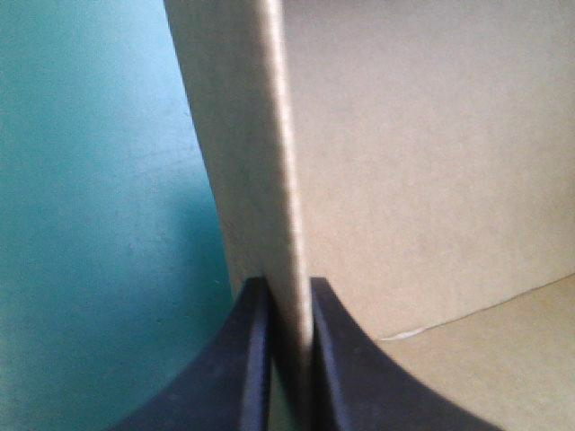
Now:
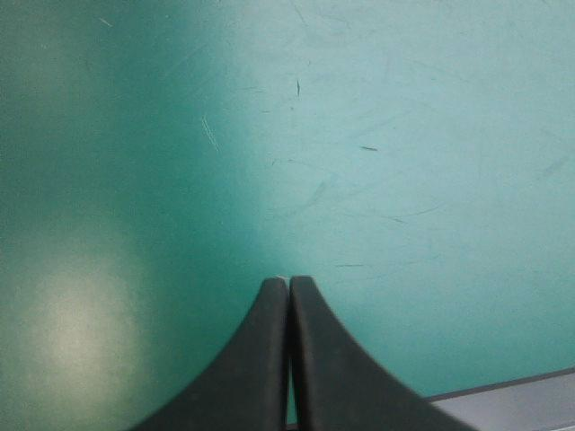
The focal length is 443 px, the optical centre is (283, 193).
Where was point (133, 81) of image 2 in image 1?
out of view
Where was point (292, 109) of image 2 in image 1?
out of view
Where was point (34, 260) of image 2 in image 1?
out of view
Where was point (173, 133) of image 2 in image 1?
out of view
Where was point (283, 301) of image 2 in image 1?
on the gripper
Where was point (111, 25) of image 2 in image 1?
out of view
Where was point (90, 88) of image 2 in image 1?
out of view
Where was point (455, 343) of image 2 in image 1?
out of view
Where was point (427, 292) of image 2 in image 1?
out of view
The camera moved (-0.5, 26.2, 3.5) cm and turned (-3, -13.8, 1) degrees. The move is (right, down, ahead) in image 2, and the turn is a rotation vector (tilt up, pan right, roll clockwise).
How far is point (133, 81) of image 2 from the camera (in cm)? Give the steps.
Same point in image 1: out of view, so can't triangulate
Estimated depth ≈ 24.1 cm
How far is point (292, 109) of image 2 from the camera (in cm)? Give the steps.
Same point in image 1: out of view, so can't triangulate
Estimated depth ≈ 24.2 cm
